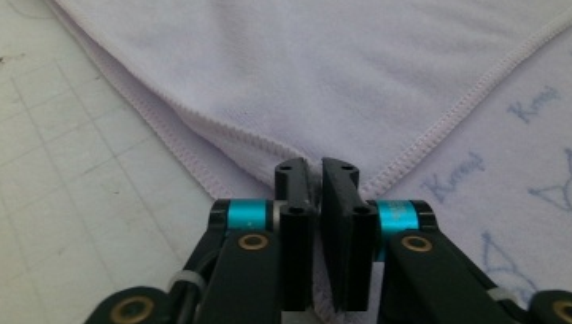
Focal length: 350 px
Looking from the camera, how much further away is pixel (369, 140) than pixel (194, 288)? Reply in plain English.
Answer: How much farther pixel (369, 140) is than pixel (194, 288) from the camera: 73 millimeters.
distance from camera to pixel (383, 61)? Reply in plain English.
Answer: The camera sees pixel (383, 61) at a depth of 163 millimeters.
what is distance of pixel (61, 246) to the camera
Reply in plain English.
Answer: From where the picture was taken, pixel (61, 246) is about 110 millimeters away.
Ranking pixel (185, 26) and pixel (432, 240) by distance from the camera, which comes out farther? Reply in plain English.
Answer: Of pixel (185, 26) and pixel (432, 240), the more distant from the viewpoint is pixel (185, 26).
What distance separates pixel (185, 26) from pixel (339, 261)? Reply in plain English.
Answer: The vector from pixel (185, 26) to pixel (339, 261) has a length of 144 millimeters.
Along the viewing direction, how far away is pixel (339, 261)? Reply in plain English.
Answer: In camera coordinates, pixel (339, 261) has a depth of 80 millimeters.
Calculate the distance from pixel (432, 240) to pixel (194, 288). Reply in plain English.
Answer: Measured point to point, pixel (432, 240) and pixel (194, 288) are 49 millimeters apart.
